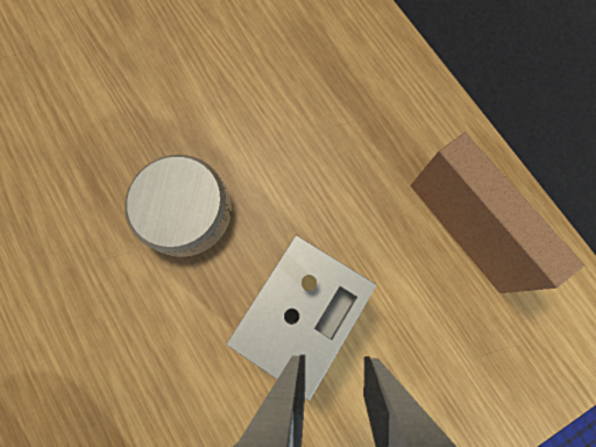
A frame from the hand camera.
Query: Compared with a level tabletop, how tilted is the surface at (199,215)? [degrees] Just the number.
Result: 0
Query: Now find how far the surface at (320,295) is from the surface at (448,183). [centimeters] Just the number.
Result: 13.0
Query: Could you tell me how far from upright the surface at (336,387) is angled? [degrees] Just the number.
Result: 90
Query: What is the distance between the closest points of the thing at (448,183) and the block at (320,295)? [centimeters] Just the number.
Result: 9.3
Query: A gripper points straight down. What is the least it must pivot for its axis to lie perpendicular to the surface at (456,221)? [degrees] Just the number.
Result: 90
